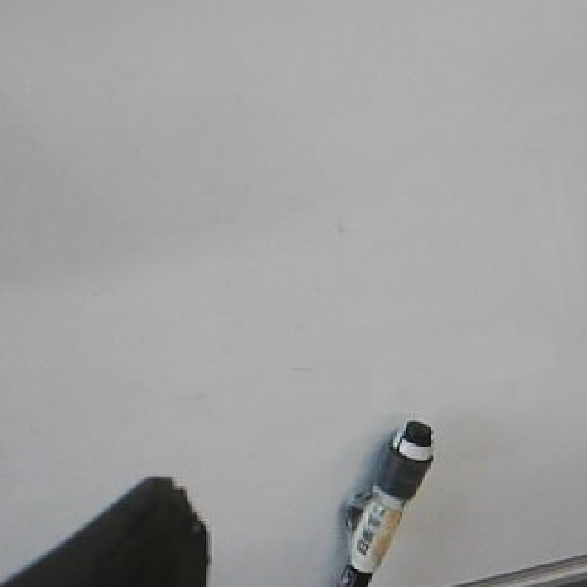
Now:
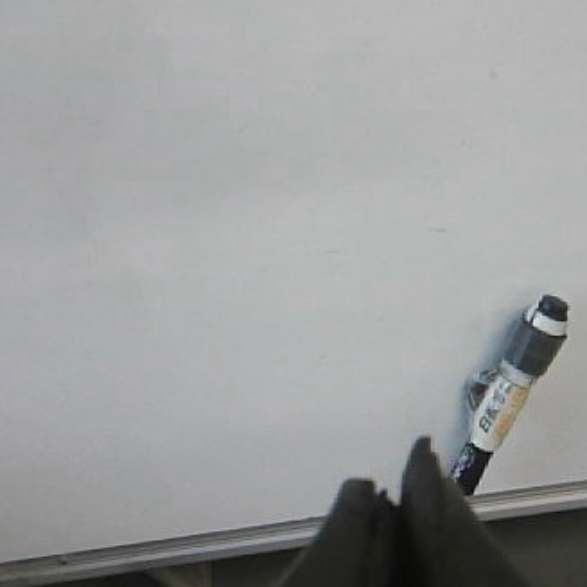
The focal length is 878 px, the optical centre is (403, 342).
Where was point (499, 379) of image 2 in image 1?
[373, 503]
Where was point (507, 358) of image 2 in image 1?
[378, 483]
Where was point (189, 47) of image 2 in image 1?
[38, 222]
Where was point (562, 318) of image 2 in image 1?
[427, 443]
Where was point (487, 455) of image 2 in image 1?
[367, 576]
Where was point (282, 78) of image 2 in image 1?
[135, 244]
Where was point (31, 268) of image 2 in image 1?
out of view
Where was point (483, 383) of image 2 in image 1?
[358, 507]
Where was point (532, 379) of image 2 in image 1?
[403, 502]
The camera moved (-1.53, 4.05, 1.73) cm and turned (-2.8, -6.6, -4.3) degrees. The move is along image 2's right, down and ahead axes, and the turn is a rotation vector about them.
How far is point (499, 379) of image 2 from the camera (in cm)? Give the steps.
Match in image 1: (373, 503)
Lens distortion: small
With the camera's turn undone = (373, 503) rotated by (2.8, 6.6, 4.3) degrees = (464, 460)
Parallax in y = 460 - 379 = 81 px
Pixels from centre = 460 - 342 = 118 px
Depth = (focal length × move down - pixels from centre × move ahead) / parallax = (878 × 4.05 - 118 × 1.73) / 81 = (3555.9 - 204.14) / 81 = 3351.76 / 81 = 41.4 cm
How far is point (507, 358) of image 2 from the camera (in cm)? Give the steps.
Match in image 1: (378, 483)
Lens distortion: small
With the camera's turn undone = (378, 483) rotated by (2.8, 6.6, 4.3) degrees = (470, 441)
Parallax in y = 441 - 358 = 83 px
Pixels from centre = 441 - 342 = 99 px
Depth = (focal length × move down - pixels from centre × move ahead) / parallax = (878 × 4.05 - 99 × 1.73) / 83 = (3555.9 - 171.27) / 83 = 3384.63 / 83 = 40.8 cm
